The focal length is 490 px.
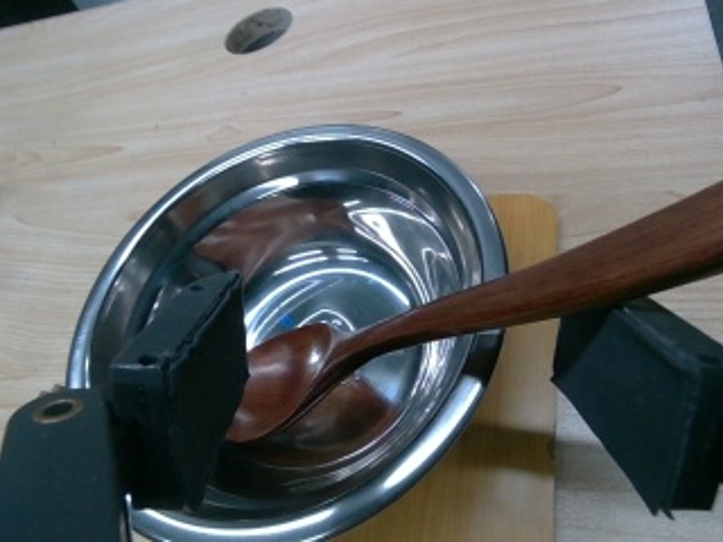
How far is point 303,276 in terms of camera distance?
0.626 feet

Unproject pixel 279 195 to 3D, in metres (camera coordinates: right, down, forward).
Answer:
(-0.031, -0.029, 0.185)

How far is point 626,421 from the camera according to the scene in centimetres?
7.6

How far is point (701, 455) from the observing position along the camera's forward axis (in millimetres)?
67

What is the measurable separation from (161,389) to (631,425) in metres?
0.070

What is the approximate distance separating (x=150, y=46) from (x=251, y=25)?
87 millimetres

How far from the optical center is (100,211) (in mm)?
272

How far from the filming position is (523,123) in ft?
0.709

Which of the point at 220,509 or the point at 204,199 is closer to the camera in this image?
the point at 220,509

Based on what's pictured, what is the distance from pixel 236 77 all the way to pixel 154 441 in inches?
11.08

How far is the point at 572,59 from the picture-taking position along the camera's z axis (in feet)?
0.747

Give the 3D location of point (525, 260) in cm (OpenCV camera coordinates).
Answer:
(5.9, -0.4, 17.7)

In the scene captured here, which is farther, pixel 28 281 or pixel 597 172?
pixel 28 281

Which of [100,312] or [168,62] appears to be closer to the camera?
[100,312]

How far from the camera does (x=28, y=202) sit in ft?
0.983

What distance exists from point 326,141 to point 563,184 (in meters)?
0.095

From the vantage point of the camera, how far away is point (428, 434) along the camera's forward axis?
110 millimetres

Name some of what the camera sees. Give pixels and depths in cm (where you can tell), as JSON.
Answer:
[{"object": "dark wooden spoon", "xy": [471, 306]}, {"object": "wooden coaster", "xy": [525, 373], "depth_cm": 15.6}, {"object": "steel bowl", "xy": [299, 226], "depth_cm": 18.8}]
